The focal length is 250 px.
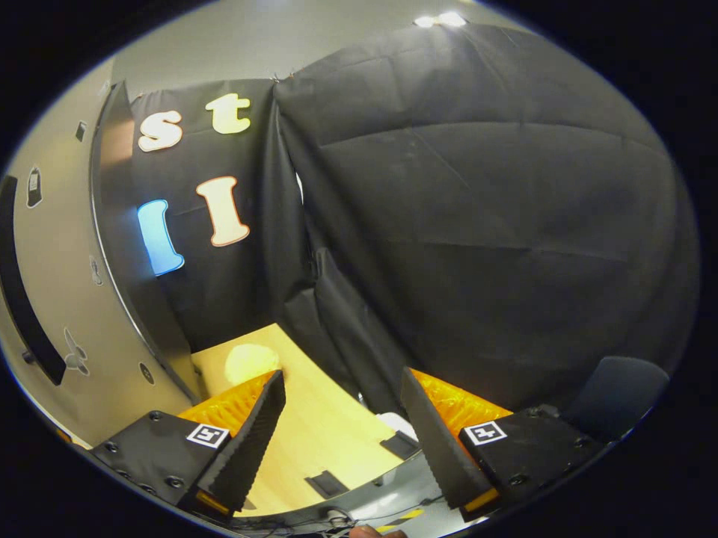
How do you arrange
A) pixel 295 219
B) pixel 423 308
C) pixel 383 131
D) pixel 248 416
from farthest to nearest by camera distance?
1. pixel 295 219
2. pixel 423 308
3. pixel 383 131
4. pixel 248 416

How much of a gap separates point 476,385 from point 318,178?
3.356 feet

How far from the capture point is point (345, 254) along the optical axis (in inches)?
34.62

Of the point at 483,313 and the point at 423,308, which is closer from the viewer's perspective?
the point at 483,313

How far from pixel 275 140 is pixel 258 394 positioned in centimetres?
109.0

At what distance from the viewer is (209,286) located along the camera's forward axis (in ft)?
2.618

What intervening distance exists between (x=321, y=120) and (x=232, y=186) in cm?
45.2

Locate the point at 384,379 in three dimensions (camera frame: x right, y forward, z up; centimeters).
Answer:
(12.5, 97.8, -56.6)

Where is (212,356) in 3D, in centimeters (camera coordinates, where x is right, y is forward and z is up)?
(-51.8, 68.5, -35.3)

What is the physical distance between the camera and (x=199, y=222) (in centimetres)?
74.2

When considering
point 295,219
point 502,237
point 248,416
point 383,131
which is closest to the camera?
point 248,416

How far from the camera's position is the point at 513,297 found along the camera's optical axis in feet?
1.752

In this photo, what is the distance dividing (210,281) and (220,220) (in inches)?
10.86

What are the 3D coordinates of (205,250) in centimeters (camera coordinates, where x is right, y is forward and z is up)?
(-58.2, 77.3, 8.3)

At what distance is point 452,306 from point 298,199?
74.0 cm

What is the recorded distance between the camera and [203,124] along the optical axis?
2.136 ft

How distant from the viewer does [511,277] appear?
1.719 ft

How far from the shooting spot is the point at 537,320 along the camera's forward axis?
501mm

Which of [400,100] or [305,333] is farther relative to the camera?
[305,333]

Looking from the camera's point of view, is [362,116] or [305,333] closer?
[362,116]

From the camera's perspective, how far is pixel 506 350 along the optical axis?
0.577 meters

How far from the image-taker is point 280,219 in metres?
0.932

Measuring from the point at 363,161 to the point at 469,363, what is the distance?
0.810 metres
